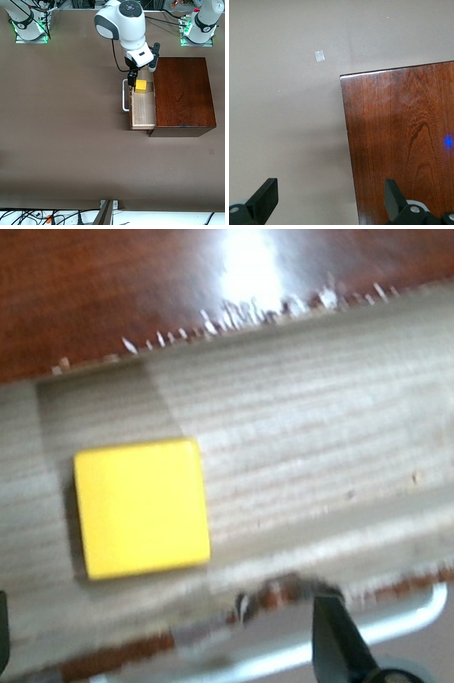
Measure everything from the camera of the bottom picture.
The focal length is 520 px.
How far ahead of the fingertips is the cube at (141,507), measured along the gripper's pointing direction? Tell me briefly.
4.1 cm.
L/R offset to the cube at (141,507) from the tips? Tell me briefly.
1.1 cm left, roughly.
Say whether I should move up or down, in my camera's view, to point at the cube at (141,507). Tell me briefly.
Shift up.
